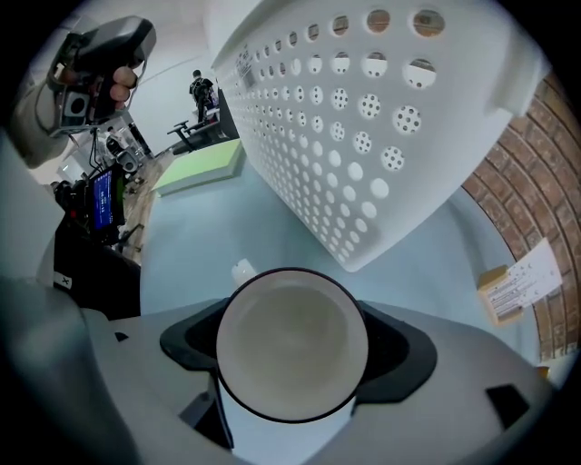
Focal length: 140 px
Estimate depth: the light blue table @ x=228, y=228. About 7.0 inches
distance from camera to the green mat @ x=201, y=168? About 9.9 inches
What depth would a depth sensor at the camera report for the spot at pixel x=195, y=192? About 9.4 inches
